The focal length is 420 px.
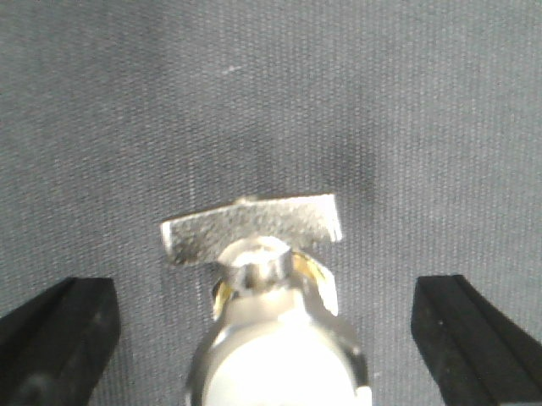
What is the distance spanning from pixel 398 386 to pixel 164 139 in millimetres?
128

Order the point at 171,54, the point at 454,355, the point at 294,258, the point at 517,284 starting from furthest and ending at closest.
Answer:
the point at 517,284
the point at 171,54
the point at 294,258
the point at 454,355

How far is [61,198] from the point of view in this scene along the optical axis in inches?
5.80

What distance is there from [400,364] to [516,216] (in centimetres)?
6.9

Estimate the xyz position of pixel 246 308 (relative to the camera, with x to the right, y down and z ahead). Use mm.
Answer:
(-3, 27, 92)

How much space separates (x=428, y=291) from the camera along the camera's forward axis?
0.101 meters

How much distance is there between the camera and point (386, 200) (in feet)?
0.472

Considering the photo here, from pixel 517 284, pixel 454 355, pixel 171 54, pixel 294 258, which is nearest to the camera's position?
pixel 454 355

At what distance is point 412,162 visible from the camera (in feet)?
0.472

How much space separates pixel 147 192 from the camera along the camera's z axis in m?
0.145

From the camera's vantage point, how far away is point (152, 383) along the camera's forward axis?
0.154m

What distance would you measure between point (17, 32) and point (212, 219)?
87mm

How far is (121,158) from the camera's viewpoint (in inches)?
5.64

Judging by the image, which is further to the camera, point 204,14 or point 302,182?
point 302,182

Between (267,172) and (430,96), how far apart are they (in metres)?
0.061

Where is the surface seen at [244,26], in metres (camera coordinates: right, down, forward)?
(-0.005, -0.050, 0.133)

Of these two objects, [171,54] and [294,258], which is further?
[171,54]

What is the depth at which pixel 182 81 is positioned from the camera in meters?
0.140

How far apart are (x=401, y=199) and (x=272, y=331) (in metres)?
0.079

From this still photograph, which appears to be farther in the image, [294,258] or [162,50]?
[162,50]

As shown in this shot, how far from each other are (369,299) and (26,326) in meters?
0.111

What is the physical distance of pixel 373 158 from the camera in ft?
0.467

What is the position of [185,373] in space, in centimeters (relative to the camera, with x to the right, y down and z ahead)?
(-2.8, 7.1, 15.7)
